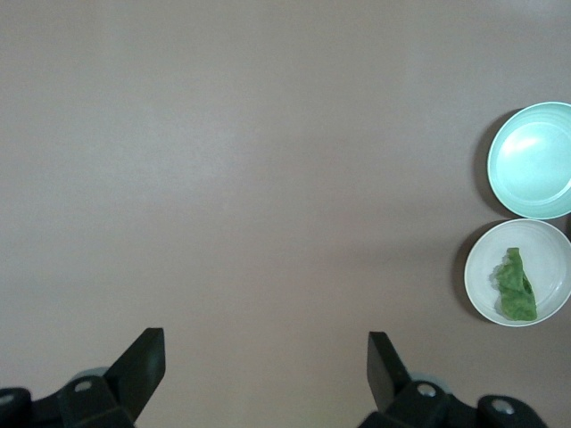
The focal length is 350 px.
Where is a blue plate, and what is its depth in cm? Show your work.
Pixel: (530, 151)
Endpoints: (529, 107), (529, 218)
Apparent span = 218 - 107 = 111 px
Physical span ≈ 18.8 cm
Depth = focal length · physical span / apparent span = 350 · 18.8 / 111 = 59.3 cm
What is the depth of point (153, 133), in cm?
61.1
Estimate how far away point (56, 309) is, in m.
0.66
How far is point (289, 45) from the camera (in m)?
0.59
